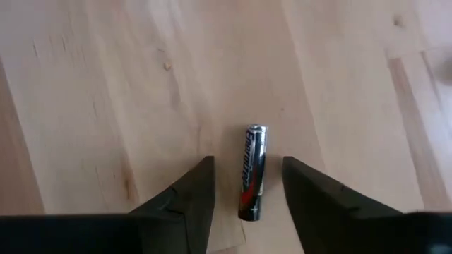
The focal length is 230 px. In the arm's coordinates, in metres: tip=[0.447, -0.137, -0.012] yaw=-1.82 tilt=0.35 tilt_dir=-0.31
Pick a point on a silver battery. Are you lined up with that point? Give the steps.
Silver battery: pixel (251, 173)
Where the gripper would land: (252, 166)
Offset right in the image ≈ -0.002 m
Offset up in the image ≈ 0.000 m
Image right, in the arm's axes = (cos(yaw), sin(yaw)) = (cos(-1.82), sin(-1.82)) = (-0.247, -0.969)
Image up, in the arm's axes = (-sin(yaw), cos(yaw)) = (0.969, -0.247)
Move = offset right × image right + offset up × image up = -0.002 × (-0.247, -0.969) + 0.000 × (0.969, -0.247) = (0.000, 0.002) m
New position = tip + move = (0.447, -0.137) + (0.000, 0.002) = (0.447, -0.135) m
Distance to move = √(0.000² + 0.002²) = 0.002 m
Lined up (within 0.02 m)? 0.002 < 0.02, so yes
